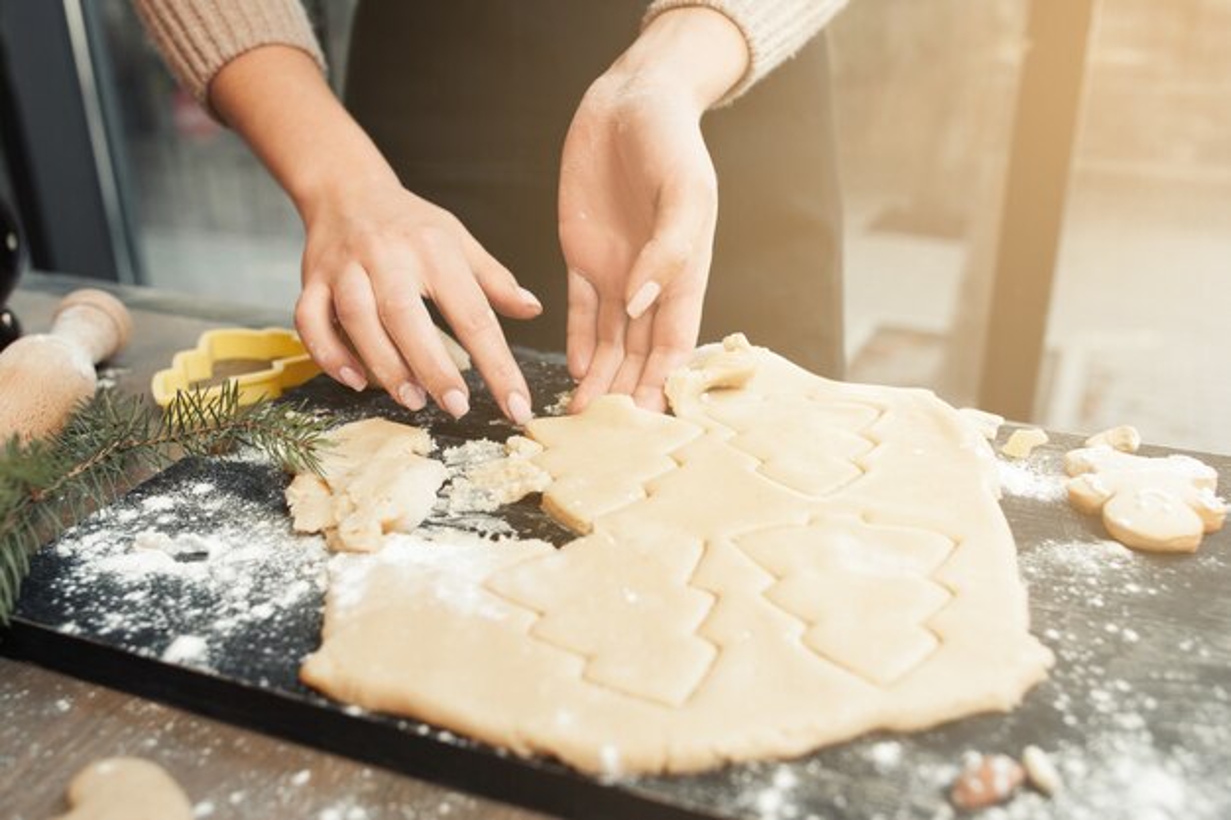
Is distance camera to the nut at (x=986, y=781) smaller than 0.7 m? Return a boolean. true
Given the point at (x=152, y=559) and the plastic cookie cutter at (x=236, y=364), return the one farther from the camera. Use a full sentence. Comparing the point at (x=152, y=559) with the plastic cookie cutter at (x=236, y=364), the object at greater depth is the plastic cookie cutter at (x=236, y=364).
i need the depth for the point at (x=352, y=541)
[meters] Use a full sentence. Along the camera's viewing axis, the point at (x=352, y=541) is 0.570 m out.
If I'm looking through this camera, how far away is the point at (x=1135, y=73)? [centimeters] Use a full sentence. The z-distance from the camera to the point at (x=1135, y=73) is 101.3 cm.
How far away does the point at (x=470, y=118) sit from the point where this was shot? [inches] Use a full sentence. The camera is separated from the point at (x=470, y=118) by 35.1 in.
